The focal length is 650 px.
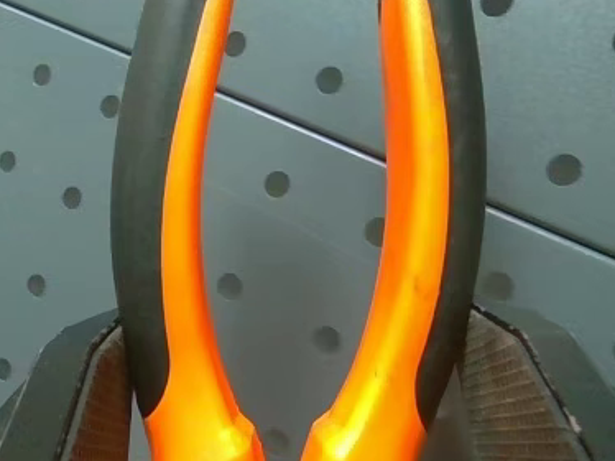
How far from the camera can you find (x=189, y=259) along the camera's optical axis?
0.276 ft

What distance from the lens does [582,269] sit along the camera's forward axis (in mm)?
119

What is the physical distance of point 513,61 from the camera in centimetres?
12.7

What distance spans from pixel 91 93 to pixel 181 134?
84 millimetres

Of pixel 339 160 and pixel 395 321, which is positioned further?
pixel 339 160

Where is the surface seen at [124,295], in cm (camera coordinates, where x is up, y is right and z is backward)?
(-0.9, -2.4, -8.3)

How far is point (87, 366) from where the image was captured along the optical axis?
0.076m

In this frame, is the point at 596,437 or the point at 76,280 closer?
the point at 596,437

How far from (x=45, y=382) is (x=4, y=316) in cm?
9.5

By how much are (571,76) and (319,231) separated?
0.054m

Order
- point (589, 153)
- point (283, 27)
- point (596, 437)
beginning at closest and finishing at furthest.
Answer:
point (596, 437) < point (589, 153) < point (283, 27)

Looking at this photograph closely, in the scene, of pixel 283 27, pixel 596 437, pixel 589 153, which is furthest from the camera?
pixel 283 27

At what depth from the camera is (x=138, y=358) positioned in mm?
82

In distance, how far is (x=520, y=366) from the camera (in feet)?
0.266

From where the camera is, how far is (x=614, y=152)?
120 millimetres

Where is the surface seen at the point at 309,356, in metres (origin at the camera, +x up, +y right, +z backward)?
(-0.025, 0.000, -0.131)

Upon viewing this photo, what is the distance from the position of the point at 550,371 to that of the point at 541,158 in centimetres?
5.7

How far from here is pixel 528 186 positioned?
0.124m

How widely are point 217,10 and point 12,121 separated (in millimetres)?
100

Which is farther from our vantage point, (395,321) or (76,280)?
(76,280)

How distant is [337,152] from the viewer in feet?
0.445

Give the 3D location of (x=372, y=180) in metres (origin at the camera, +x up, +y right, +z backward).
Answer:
(0.010, 0.013, -0.133)
